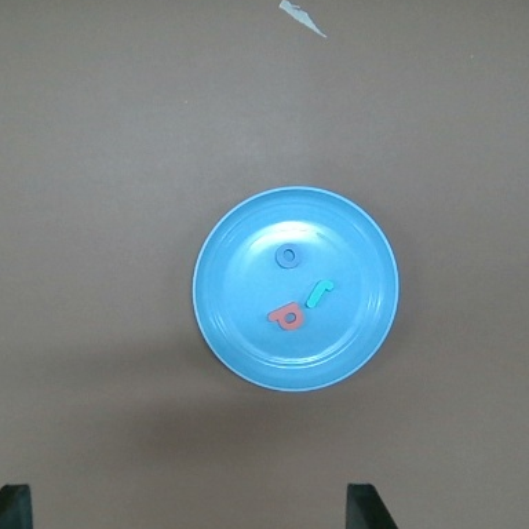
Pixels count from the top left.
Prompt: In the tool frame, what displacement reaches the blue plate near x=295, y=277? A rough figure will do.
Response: 8 cm to the right; 5 cm up; 37 cm forward

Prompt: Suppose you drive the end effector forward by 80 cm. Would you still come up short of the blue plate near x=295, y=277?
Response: No

